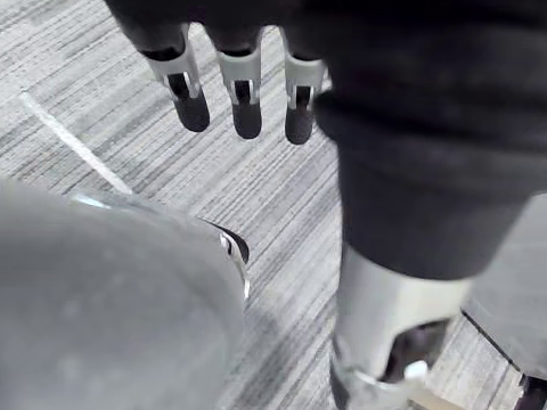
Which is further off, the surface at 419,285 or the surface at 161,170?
The surface at 161,170
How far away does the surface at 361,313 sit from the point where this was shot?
8.8 centimetres
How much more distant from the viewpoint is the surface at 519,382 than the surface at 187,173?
14.6 centimetres
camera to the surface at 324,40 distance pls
6.8 centimetres
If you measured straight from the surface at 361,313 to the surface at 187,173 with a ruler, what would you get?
45.9 centimetres
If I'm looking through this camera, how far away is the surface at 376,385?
10.0 centimetres
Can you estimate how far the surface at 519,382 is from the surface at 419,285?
81.8 centimetres
